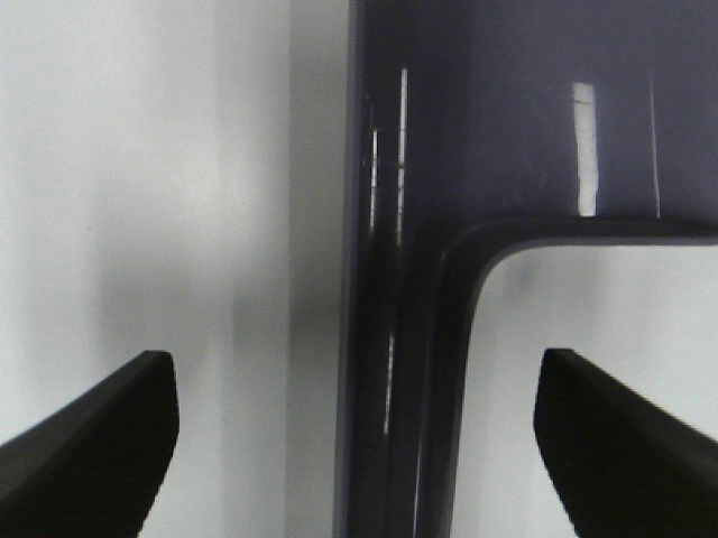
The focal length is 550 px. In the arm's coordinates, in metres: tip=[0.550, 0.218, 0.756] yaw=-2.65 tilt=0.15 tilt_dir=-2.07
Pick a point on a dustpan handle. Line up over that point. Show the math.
Dustpan handle: at (393, 371)
Spot straight below the gripper: (338, 320)
Gap right in the picture ~ 0.016 m
Gap up in the picture ~ -0.015 m
Picture right, in the arm's axes = (cos(yaw), sin(yaw)) = (cos(-2.65), sin(-2.65)) = (-0.882, -0.472)
Picture up, in the arm's axes = (-sin(yaw), cos(yaw)) = (0.472, -0.882)
Move = gap right * picture right + gap up * picture up = 0.016 * (-0.882, -0.472) + (-0.015) * (0.472, -0.882) = (-0.021, 0.006) m
Goal = tip + move = (0.550, 0.218) + (-0.021, 0.006) = (0.529, 0.224) m
Distance to move = sqrt((-0.021)**2 + 0.006**2) = 0.022 m
Lined up already (within 0.02 m)? 0.022 >= 0.02, so no
